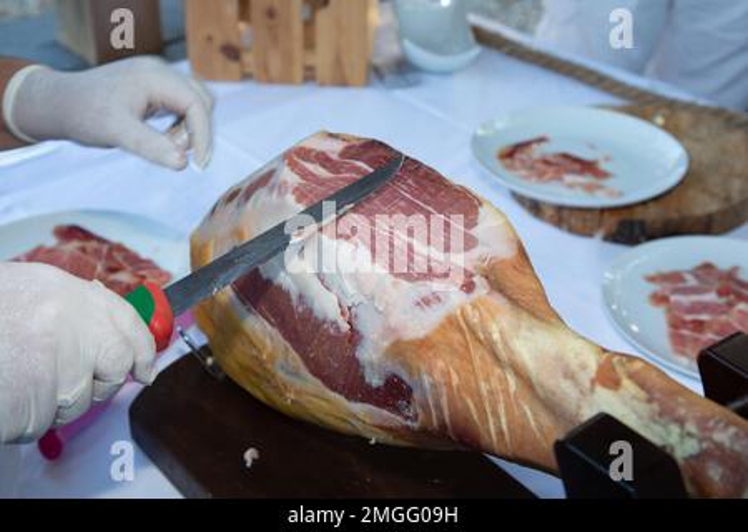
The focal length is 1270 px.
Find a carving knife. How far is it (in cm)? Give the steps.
Pixel: (241, 258)
Edges: (142, 318), (401, 162)
Apparent span = sqrt((401 - 142)^2 + (318 - 162)^2) = 302 px
Physical span: about 21.0 cm
Distance = focal length * physical span / apparent span = 1270 * 21.0 / 302 = 88.3 cm
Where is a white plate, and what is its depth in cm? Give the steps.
Pixel: (594, 140)
Edges: (472, 138), (687, 165)
Apparent span = sqrt((687 - 472)^2 + (165 - 138)^2) = 217 px
Physical span: about 23.0 cm
Distance = focal length * physical span / apparent span = 1270 * 23.0 / 217 = 134.6 cm
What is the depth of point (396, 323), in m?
0.90
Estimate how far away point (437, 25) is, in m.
1.52
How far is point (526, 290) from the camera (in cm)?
91.7
